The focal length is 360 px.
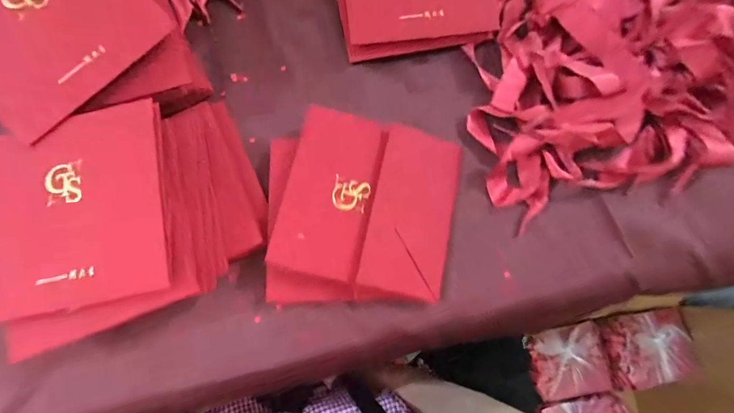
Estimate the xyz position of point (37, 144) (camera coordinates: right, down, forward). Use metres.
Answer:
(-0.241, -0.046, 0.266)

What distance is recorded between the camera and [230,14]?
36.5cm

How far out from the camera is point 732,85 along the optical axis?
1.013 ft

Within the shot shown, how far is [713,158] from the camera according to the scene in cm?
30.2

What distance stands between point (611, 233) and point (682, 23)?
170 mm

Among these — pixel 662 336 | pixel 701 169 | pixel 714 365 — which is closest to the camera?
pixel 701 169

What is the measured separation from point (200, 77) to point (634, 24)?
0.37 m

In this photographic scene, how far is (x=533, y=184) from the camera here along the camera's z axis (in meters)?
0.30

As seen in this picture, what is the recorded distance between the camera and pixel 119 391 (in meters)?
0.29

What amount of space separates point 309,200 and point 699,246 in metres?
0.33

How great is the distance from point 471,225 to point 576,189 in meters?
0.10

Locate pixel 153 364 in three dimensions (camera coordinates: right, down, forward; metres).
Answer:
(-0.174, 0.129, 0.296)

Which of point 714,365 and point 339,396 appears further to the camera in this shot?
point 714,365

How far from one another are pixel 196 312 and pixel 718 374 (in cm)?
168.0

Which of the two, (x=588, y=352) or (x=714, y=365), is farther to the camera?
(x=714, y=365)

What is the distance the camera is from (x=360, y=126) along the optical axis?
320mm

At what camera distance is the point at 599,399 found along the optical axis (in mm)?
742

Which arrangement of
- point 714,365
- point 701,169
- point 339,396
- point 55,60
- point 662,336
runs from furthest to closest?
point 714,365
point 662,336
point 339,396
point 701,169
point 55,60

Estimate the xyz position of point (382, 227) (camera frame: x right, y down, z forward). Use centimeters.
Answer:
(1.2, 1.7, 28.9)

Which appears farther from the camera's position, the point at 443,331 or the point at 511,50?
the point at 511,50

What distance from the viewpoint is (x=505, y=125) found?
0.33 metres

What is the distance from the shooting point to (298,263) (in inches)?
11.21

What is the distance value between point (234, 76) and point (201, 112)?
5.6 cm
